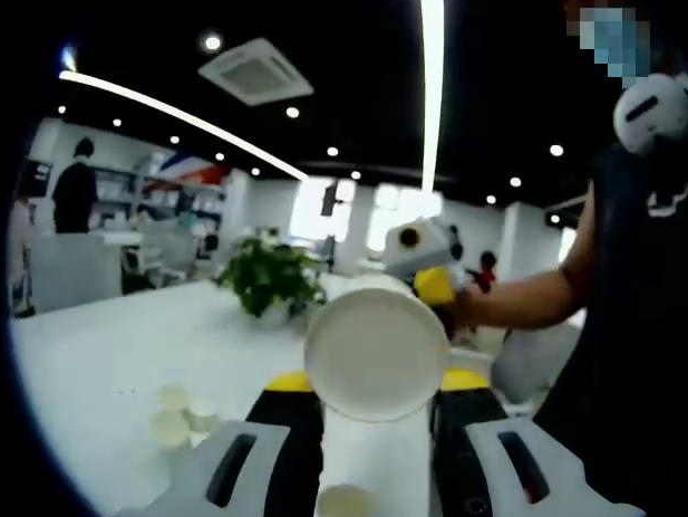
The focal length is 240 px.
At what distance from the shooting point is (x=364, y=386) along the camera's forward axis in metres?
0.08

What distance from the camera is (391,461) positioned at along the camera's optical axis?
0.30m

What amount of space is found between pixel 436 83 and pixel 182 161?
534.6cm

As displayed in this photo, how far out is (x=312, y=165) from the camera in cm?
532.4

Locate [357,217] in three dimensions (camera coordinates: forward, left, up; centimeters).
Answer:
(567.0, -31.6, 99.3)

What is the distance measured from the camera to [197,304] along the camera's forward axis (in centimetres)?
86.0

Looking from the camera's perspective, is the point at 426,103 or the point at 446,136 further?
the point at 446,136

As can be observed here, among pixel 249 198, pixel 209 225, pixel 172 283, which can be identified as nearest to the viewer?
pixel 172 283

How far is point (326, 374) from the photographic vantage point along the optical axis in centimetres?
8.3

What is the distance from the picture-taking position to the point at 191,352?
527 millimetres

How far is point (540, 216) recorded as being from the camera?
3.67 m

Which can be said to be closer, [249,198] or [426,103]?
[426,103]

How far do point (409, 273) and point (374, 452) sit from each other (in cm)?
34.6

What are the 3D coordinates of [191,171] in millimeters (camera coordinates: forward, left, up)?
(4491, 3652, 2055)

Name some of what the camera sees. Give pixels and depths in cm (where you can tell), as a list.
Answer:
- potted plant [269,279]: 70.6 cm
- table [110,351]
- white paper cup [376,356]: 8.1 cm

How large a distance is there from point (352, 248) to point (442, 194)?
2494 millimetres

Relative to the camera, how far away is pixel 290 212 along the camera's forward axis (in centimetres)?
609.0

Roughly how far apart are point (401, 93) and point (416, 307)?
2.94 m
